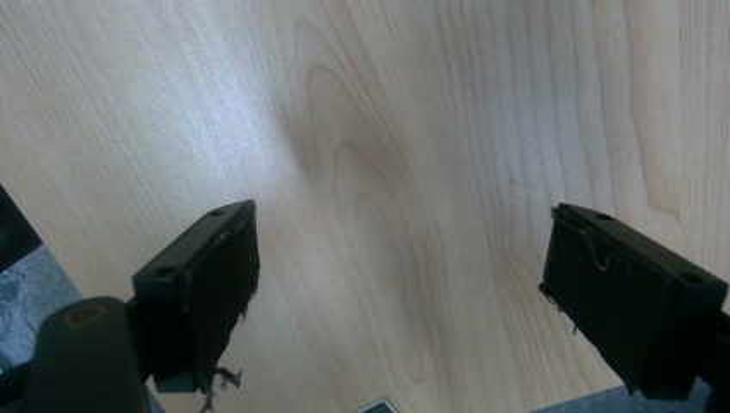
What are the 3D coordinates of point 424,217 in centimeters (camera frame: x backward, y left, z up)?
(-15.3, -2.5, -0.4)

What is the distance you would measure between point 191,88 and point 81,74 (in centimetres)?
3.6

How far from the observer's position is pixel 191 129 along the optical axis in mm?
134

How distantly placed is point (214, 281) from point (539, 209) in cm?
13.2

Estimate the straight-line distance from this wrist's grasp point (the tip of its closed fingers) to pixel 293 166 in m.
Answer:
0.05

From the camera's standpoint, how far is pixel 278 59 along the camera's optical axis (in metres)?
0.13

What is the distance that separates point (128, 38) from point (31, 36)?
3.0 cm

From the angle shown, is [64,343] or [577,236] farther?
[577,236]

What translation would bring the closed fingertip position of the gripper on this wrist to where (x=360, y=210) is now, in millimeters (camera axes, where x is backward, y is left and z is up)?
(-37, 10, 7)

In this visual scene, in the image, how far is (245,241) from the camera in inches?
3.65

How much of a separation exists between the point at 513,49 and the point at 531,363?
14.8 centimetres

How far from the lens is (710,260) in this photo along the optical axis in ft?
0.56

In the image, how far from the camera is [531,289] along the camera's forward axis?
0.17 meters

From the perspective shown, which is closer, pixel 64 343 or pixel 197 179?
pixel 64 343

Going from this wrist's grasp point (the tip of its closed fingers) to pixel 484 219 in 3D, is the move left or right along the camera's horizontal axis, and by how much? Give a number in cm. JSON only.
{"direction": "right", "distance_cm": 4.1}

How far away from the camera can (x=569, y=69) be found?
5.35 inches

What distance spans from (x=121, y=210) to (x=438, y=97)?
127 millimetres

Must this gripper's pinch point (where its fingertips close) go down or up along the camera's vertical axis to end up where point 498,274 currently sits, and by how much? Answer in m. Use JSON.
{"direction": "down", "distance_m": 0.022}

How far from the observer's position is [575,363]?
0.619 ft

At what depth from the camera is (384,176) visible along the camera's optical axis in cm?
14.5

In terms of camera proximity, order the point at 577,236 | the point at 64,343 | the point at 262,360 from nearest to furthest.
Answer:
the point at 64,343, the point at 577,236, the point at 262,360

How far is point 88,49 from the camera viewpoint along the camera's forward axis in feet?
0.40

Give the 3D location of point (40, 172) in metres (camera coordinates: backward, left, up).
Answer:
(-0.136, 0.118, 0.013)

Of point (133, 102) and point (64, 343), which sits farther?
point (133, 102)

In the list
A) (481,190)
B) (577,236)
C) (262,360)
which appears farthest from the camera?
(262,360)

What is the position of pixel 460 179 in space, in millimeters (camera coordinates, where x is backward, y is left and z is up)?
(-148, -38, 11)

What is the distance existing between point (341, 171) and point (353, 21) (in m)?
0.05
